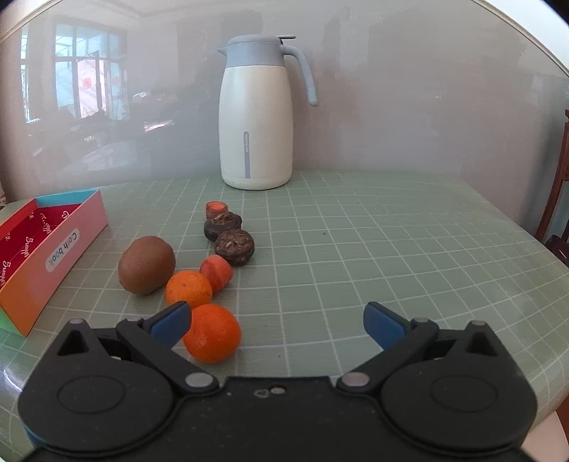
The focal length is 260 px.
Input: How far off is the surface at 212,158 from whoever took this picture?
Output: 52.1cm
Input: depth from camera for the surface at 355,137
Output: 51.4cm
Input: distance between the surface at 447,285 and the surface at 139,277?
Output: 30.1cm
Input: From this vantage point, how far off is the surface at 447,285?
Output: 23.5cm
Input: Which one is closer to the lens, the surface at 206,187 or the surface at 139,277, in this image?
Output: the surface at 139,277
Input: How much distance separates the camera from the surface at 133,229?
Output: 33.1cm
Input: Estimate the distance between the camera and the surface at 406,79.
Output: 44.4cm
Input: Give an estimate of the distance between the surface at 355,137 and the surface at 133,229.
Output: 45.6cm
